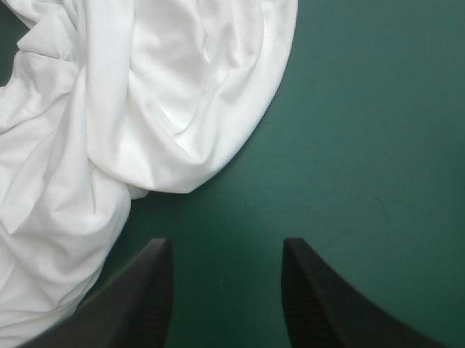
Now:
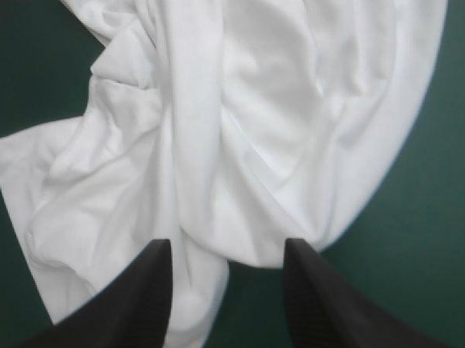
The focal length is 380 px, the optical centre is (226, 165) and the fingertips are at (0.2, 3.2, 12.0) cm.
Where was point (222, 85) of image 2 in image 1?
[131, 56]
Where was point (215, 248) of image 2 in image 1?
[118, 173]
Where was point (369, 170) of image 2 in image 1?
[245, 121]
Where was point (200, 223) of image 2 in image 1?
[105, 153]
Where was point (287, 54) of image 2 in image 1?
[182, 33]
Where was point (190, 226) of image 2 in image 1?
[96, 156]
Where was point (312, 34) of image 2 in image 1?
[201, 19]
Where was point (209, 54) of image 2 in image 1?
[121, 28]
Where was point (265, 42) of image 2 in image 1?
[166, 24]
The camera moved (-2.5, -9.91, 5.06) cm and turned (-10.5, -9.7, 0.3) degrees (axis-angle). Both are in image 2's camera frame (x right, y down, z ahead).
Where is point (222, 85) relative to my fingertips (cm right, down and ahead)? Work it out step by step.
In image 1: (131, 56)
Lens distortion: small
Corrected for the turn = (131, 56) rotated by (10.5, 9.7, -0.3) degrees = (192, -20)
Disparity in y = -20 - 85 = -105 px
Pixels from centre = -20 - 165 = -185 px
Depth = (focal length * move down - pixels from centre * move ahead) / disparity = (380 * (-9.91) - (-185) * 5.06) / (-105) = (-3765.8 - (-936.1)) / (-105) = -2829.7 / (-105) = 26.9 cm
Right of the camera = (x - centre x) * depth / focal length = (222 - 226) * 26.9 / 380 = -0.3 cm
Down from the camera = (y - centre y) * depth / focal length = (85 - 165) * 26.9 / 380 = -5.7 cm
From the fingertips = (right, down, depth) - fingertips = (-0.3, -5.7, 26.9) - (0.2, 3.2, 12.0) = (-0.5, -8.9, 14.9) cm
Would the fingertips close on that exact spot? no
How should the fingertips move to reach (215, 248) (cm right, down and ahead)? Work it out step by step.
In image 1: (118, 173)
Lens distortion: small
Corrected for the turn = (118, 173) rotated by (10.5, 9.7, -0.3) degrees = (184, 104)
Disparity in y = 104 - 248 = -144 px
Pixels from centre = 104 - 165 = -61 px
Depth = (focal length * move down - pixels from centre * move ahead) / disparity = (380 * (-9.91) - (-61) * 5.06) / (-144) = (-3765.8 - (-308.66)) / (-144) = -3457.14 / (-144) = 24.0 cm
Right of the camera = (x - centre x) * depth / focal length = (215 - 226) * 24.0 / 380 = -0.7 cm
Down from the camera = (y - centre y) * depth / focal length = (248 - 165) * 24.0 / 380 = 5.2 cm
From the fingertips = (right, down, depth) - fingertips = (-0.7, 5.2, 24.0) - (0.2, 3.2, 12.0) = (-0.9, 2.0, 12.0) cm
Would the fingertips close on that exact spot? no
